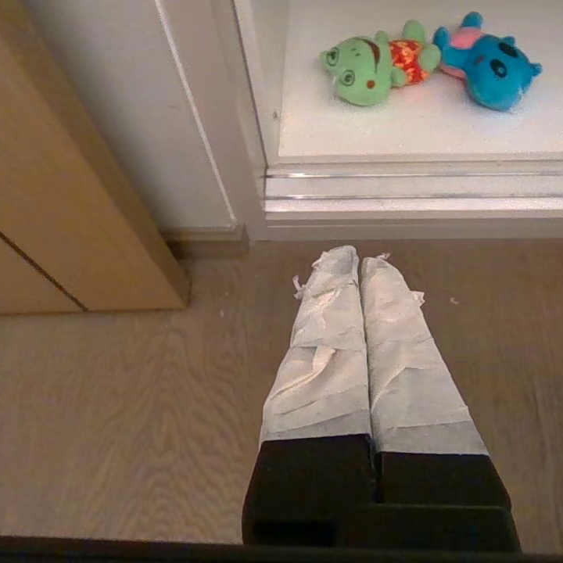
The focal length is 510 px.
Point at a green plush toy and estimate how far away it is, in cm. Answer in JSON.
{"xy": [372, 65], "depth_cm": 79.0}
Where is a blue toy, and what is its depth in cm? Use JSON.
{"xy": [483, 59], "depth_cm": 77.7}
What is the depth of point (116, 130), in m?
0.594
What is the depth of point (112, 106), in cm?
55.9
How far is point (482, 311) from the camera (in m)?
0.772
